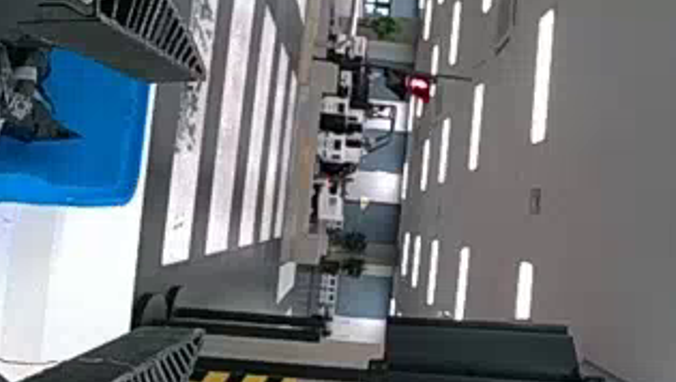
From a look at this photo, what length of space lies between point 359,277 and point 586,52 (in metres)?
10.186

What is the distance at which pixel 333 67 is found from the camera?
6980 mm

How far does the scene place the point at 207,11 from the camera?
286.3 cm

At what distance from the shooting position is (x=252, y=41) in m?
3.942

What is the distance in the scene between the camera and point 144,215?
7.547 feet

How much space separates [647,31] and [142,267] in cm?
319.1

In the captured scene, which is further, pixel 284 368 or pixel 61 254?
pixel 284 368

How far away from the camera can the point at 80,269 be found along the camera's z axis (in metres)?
0.460

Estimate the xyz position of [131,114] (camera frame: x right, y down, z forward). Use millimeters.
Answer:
(-161, -60, 377)

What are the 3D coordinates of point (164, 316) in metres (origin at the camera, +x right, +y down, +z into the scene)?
(-0.922, 0.672, 2.522)

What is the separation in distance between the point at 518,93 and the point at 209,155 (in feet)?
11.437

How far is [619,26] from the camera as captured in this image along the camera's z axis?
306.6 cm

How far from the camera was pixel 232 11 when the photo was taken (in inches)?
132.26

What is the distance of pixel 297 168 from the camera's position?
6.987 meters

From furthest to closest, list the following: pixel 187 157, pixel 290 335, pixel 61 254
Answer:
pixel 187 157
pixel 290 335
pixel 61 254

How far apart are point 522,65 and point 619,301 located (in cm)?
300.7

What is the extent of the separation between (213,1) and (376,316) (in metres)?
11.167

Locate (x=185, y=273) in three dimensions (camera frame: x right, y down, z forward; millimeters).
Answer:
(-924, 507, 2888)

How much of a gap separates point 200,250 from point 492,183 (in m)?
3.791

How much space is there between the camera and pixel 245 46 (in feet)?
12.337

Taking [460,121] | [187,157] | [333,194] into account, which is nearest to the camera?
[187,157]

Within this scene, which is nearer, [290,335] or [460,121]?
[290,335]

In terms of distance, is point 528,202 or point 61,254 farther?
point 528,202
